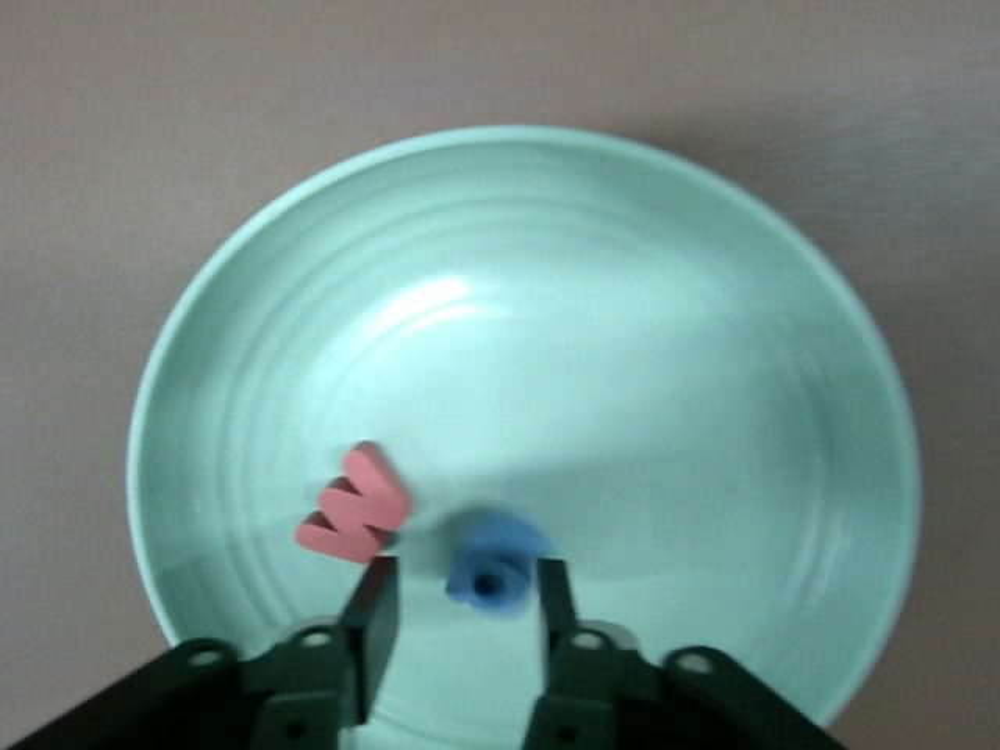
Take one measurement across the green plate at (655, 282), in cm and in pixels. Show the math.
Real span ~ 19.1 cm
Edge pixels: (128, 466), (908, 407)
Apparent span = sqrt((908 - 128)**2 + (466 - 407)**2) = 782 px
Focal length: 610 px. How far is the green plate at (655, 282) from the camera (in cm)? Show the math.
Depth = focal length * real span / apparent span = 610 * 19.1 / 782 = 14.9 cm
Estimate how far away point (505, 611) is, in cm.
17.3
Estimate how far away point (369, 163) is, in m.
0.133
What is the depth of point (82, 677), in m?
0.204
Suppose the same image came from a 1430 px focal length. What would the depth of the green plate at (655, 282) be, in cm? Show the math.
Depth = focal length * real span / apparent span = 1430 * 19.1 / 782 = 34.9 cm
